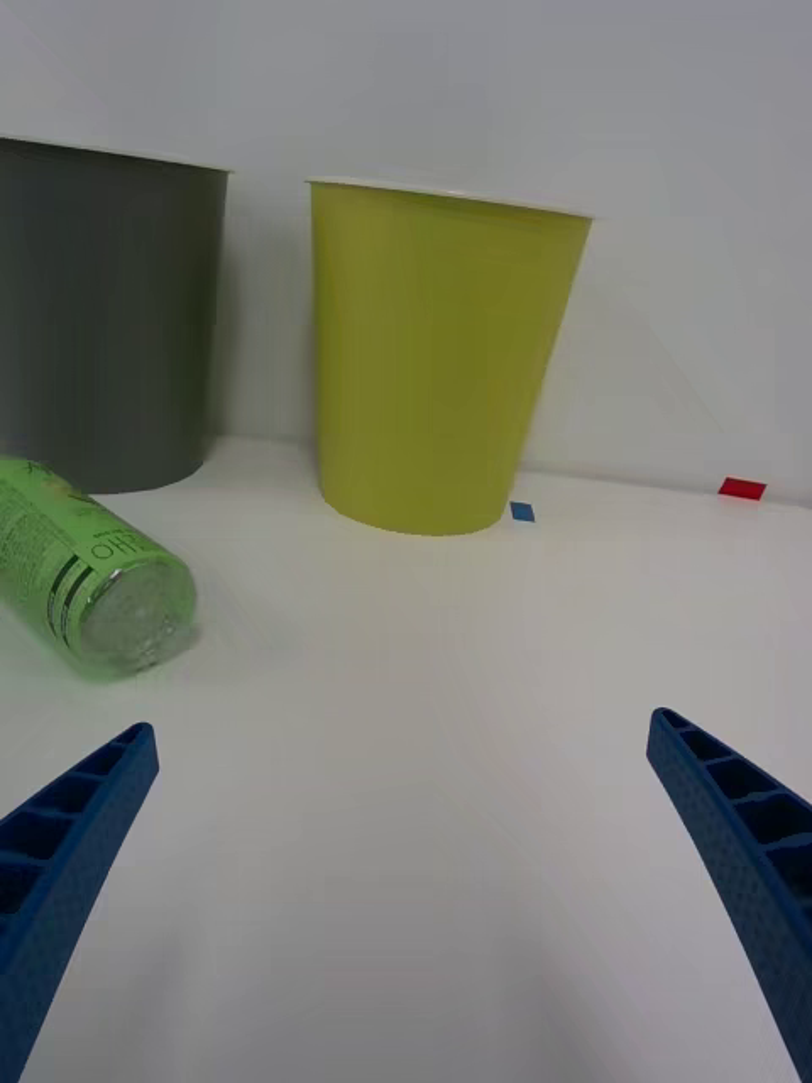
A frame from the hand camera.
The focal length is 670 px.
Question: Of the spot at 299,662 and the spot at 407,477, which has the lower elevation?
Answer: The spot at 299,662.

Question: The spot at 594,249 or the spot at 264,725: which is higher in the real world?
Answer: The spot at 594,249.

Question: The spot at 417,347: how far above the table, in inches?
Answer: 5.5 in.

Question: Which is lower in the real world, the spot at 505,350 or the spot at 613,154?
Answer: The spot at 505,350.

